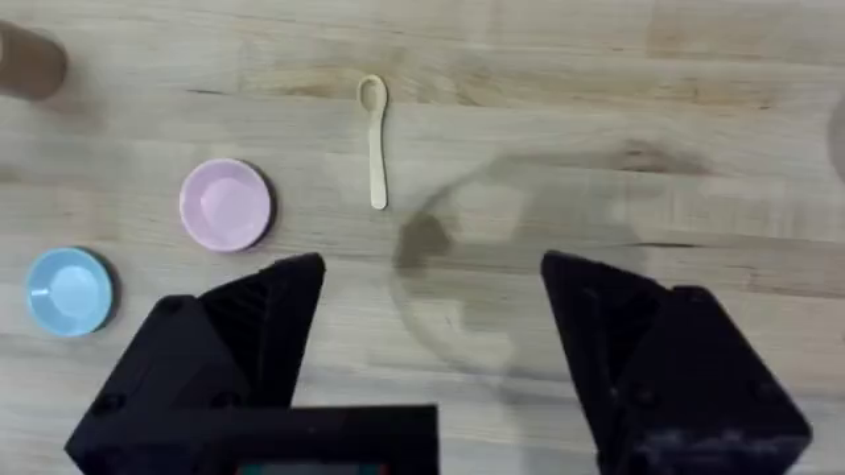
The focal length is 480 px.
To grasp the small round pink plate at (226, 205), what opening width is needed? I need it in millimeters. I'd say 83 millimeters.
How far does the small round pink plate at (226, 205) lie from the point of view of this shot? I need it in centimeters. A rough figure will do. Estimated at 41 centimeters.
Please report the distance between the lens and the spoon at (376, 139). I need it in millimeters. Somewhere near 401 millimeters.
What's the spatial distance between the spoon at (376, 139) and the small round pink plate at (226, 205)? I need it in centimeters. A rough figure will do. It's about 14 centimeters.
